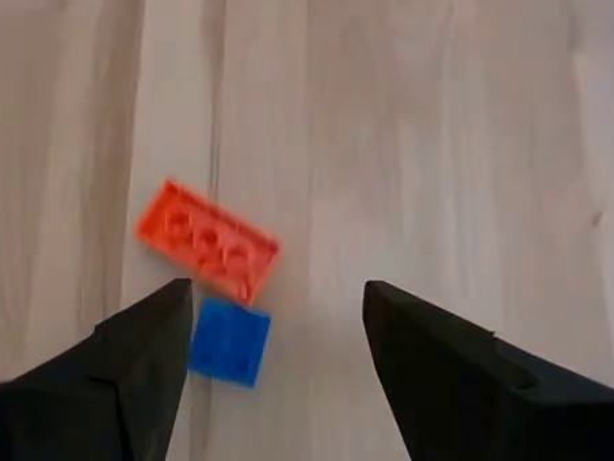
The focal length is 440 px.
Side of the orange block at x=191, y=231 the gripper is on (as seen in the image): right
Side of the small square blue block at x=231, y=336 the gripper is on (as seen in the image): right
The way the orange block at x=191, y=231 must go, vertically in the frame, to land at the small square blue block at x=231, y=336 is down.
